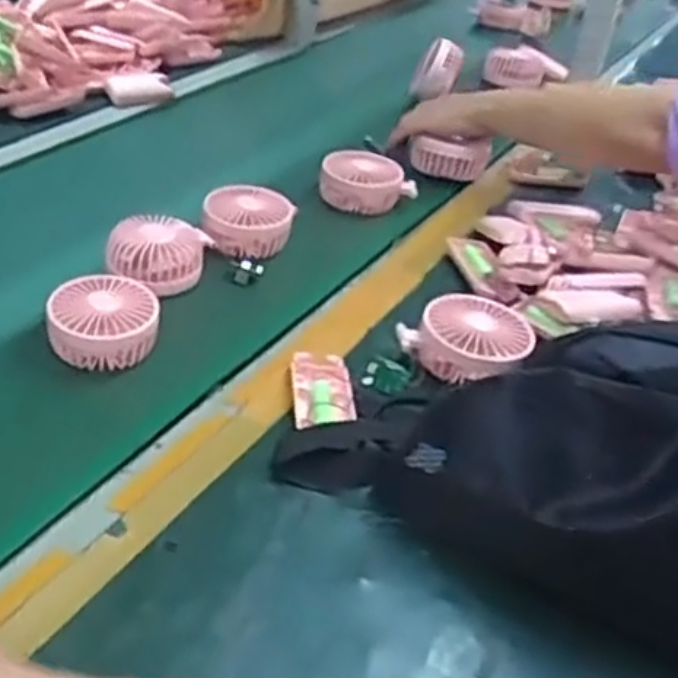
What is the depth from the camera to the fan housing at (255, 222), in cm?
86.6
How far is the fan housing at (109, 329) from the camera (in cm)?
71.3
